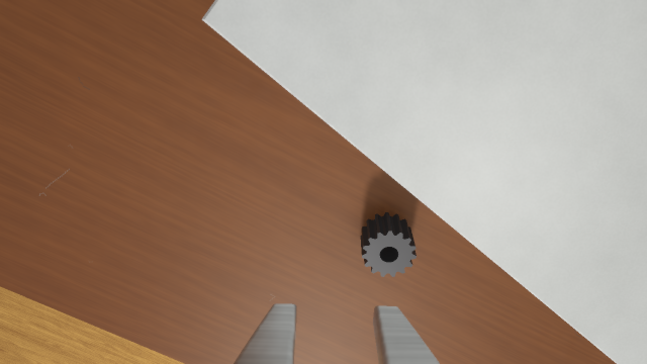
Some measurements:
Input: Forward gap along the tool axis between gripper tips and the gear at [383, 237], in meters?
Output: 0.095
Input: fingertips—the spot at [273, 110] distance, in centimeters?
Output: 12.0
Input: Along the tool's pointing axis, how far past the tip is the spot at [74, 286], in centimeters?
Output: 11.9
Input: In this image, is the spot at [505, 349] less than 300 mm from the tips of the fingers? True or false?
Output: True
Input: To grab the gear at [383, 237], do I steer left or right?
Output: right
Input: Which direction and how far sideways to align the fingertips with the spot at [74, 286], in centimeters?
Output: left 13.5
